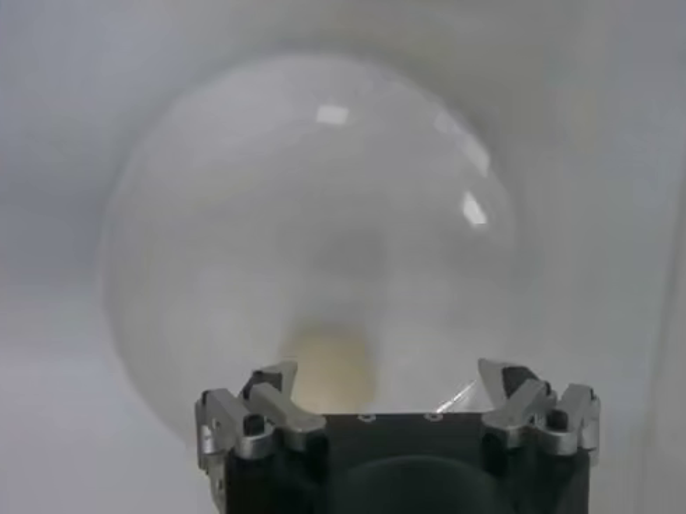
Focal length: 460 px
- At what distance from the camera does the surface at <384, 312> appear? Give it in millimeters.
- Roughly 379 millimetres
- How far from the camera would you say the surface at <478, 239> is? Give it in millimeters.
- Roughly 387 millimetres
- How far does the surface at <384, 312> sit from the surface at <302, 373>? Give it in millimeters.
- Roughly 83 millimetres
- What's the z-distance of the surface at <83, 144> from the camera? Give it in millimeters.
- Roughly 329 millimetres
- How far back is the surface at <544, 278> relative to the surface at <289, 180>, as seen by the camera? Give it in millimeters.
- Roughly 58 millimetres
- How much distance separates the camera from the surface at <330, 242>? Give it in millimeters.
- Roughly 365 millimetres
